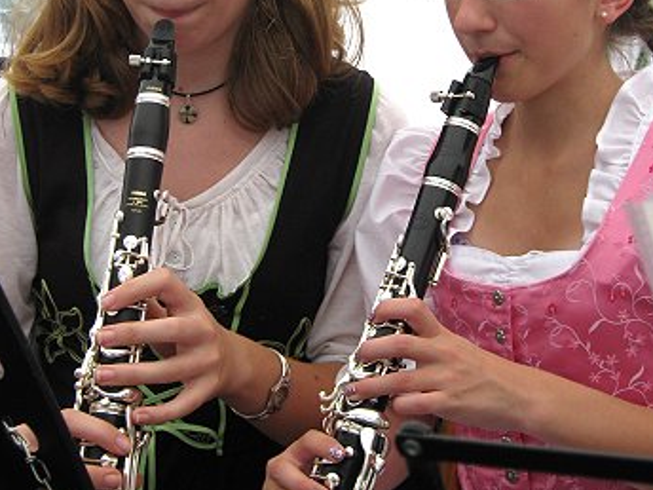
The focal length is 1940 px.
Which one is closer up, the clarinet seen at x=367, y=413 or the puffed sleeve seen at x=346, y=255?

clarinet

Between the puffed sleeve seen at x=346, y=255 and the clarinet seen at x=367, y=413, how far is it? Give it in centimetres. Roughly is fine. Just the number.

31

